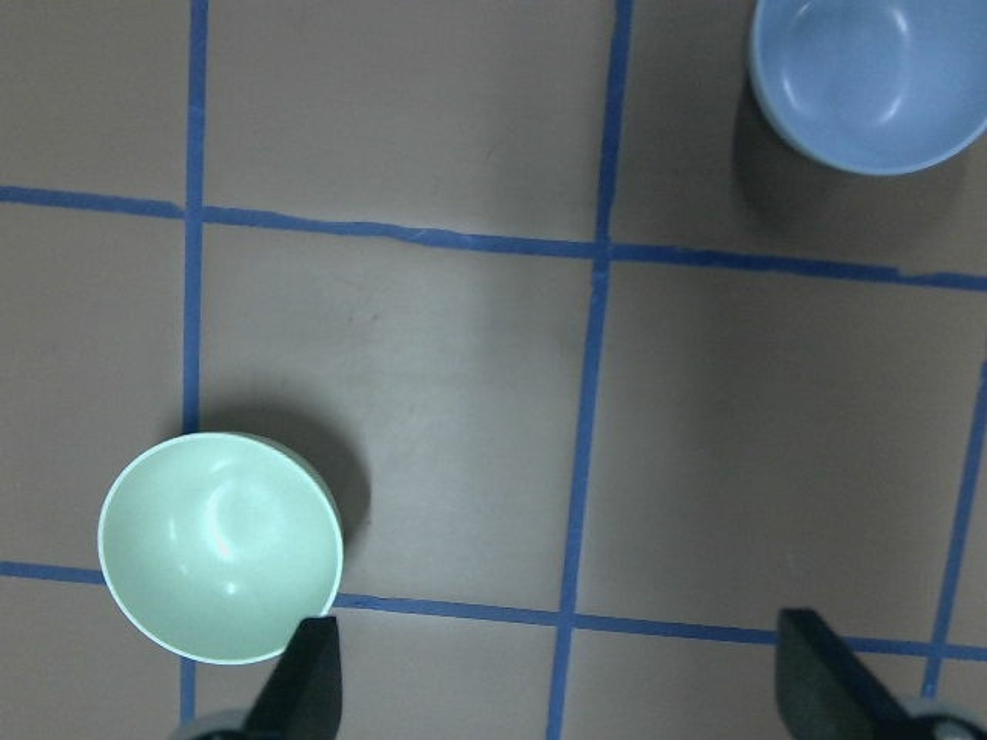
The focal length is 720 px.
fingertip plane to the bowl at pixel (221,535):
11.0 inches
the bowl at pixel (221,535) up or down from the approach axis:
down
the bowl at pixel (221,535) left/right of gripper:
left
